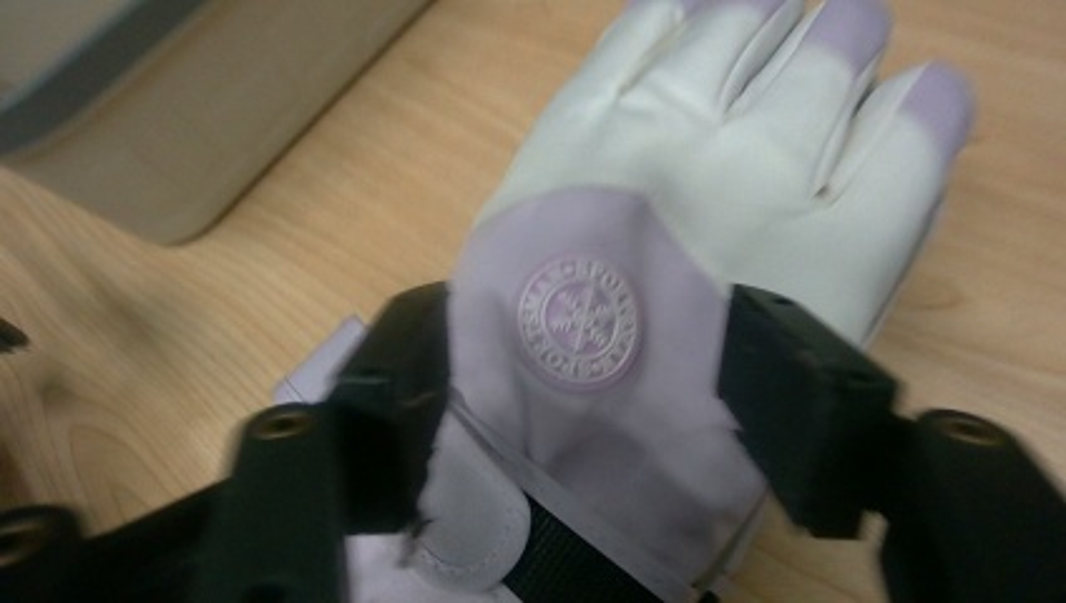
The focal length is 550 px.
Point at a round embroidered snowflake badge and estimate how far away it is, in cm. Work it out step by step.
Position in the image: (579, 317)
Edges: (578, 257), (578, 385)
Span in pixels = 385 - 257 = 128 px
True span ≈ 2.8 cm
Distance from the camera = focal length × true span / span in pixels = 550 × 2.8 / 128 = 12.0 cm
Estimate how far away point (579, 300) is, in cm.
11.8
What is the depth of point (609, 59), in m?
0.159
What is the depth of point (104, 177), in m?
0.208
